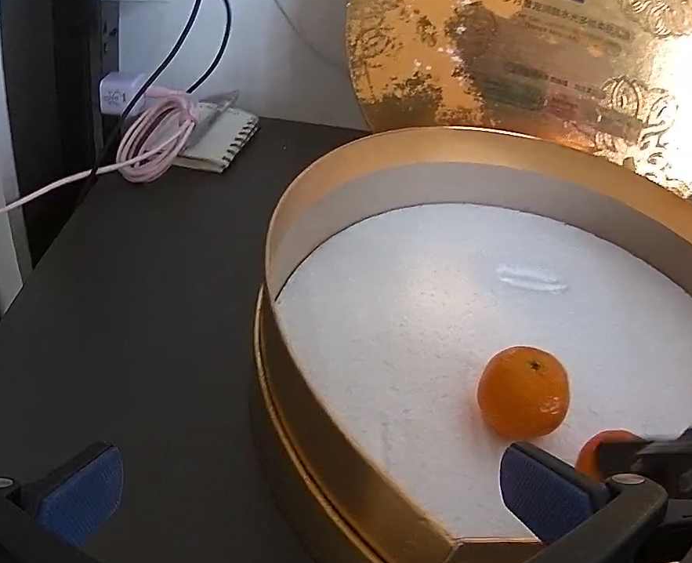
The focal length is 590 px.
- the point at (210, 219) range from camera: 417 millimeters
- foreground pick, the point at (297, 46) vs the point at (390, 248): the point at (390, 248)
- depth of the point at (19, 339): 302 millimeters
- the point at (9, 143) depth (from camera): 391 millimeters
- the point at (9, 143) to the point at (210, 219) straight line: 178 millimeters
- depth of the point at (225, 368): 311 millimeters
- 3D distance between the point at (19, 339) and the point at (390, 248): 241 millimeters
